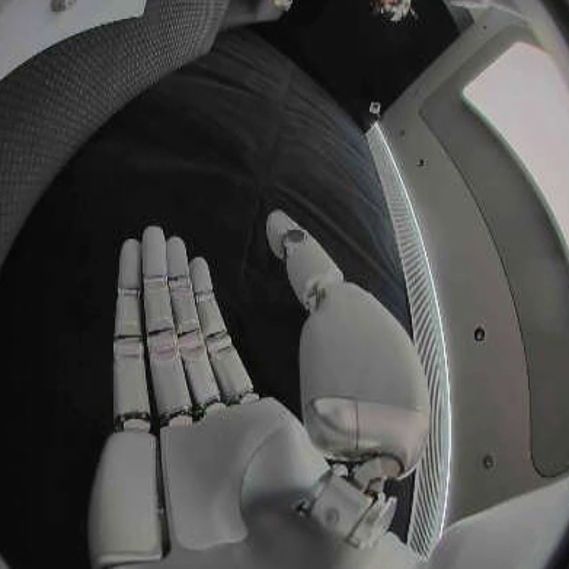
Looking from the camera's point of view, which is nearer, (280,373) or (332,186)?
(280,373)

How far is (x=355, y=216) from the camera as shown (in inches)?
56.99

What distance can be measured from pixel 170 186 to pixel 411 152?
2922 millimetres

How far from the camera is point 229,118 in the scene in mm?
908

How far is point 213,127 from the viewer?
81.8 centimetres

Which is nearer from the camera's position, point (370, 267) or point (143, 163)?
point (143, 163)

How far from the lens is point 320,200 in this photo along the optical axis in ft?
3.92

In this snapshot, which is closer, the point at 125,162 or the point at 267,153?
the point at 125,162

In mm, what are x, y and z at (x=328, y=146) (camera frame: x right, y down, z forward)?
(397, -951, 1531)

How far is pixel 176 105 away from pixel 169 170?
387 millimetres

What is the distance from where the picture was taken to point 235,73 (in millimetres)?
1054

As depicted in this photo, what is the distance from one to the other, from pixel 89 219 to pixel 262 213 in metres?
0.67

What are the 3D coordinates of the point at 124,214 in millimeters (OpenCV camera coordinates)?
(-498, -182, 471)

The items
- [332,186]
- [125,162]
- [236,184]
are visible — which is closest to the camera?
[125,162]

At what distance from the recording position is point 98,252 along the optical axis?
15.43 inches

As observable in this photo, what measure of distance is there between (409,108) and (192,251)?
334.8cm

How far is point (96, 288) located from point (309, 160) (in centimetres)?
132.0

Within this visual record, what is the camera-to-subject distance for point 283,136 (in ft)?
3.82

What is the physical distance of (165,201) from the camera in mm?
575

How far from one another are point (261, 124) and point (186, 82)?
49.6cm

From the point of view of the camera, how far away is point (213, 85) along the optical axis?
91.6 centimetres

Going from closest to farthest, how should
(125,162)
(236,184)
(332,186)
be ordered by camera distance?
(125,162) → (236,184) → (332,186)

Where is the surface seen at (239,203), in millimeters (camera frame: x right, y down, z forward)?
(-185, -276, 780)
